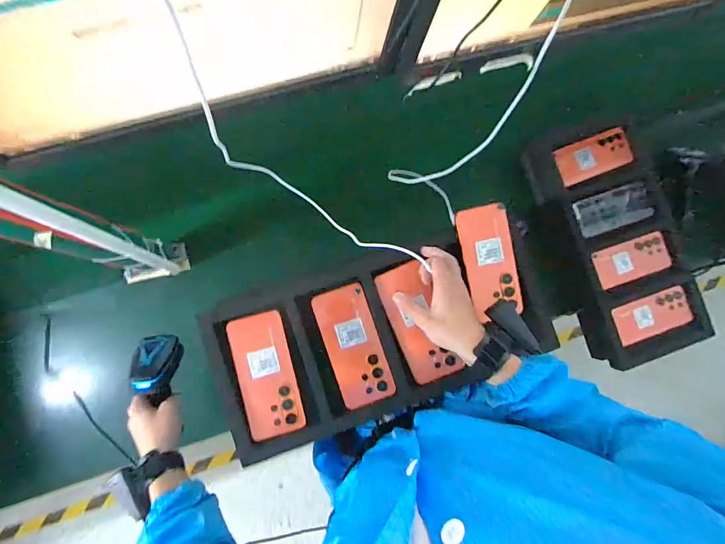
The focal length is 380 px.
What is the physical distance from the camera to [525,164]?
0.870m

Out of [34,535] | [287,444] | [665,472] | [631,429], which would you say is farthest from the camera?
[34,535]

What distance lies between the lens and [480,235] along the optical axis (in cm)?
56.5

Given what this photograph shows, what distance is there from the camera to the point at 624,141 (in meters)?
0.781

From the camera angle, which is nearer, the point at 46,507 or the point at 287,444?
the point at 287,444

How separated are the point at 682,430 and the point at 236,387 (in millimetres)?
505

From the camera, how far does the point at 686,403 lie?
4.932 ft

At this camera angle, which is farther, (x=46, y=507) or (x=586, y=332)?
(x=46, y=507)

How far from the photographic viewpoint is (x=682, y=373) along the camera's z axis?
1.523 meters

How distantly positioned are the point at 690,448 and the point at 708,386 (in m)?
1.542

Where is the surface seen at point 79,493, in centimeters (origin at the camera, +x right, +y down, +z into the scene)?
(-109.6, 85.7, 146.9)

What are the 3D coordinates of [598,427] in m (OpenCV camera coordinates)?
(0.236, 0.155, 0.379)

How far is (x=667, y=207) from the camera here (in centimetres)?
80.6

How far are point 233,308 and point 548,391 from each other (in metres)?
0.419

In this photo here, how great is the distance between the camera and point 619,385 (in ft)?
5.682

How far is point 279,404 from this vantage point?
1.752ft

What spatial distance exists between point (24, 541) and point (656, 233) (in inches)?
84.86

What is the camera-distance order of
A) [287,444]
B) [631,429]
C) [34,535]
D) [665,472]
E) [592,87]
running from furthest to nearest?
[34,535] → [592,87] → [287,444] → [631,429] → [665,472]

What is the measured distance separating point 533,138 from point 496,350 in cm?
60.8

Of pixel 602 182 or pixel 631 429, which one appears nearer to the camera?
pixel 631 429

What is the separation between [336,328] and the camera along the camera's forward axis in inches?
22.03

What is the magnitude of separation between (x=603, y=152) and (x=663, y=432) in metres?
0.637

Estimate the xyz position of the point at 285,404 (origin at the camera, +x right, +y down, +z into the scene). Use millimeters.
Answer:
(-109, 186, 534)
